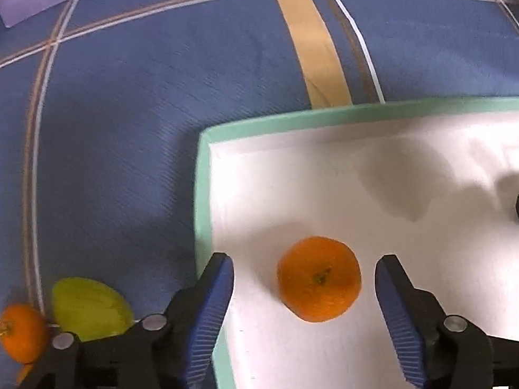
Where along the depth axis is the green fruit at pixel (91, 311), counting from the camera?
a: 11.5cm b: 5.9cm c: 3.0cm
a

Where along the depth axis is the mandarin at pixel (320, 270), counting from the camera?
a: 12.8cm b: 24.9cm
a

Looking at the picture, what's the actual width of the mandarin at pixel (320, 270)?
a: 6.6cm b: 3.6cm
b

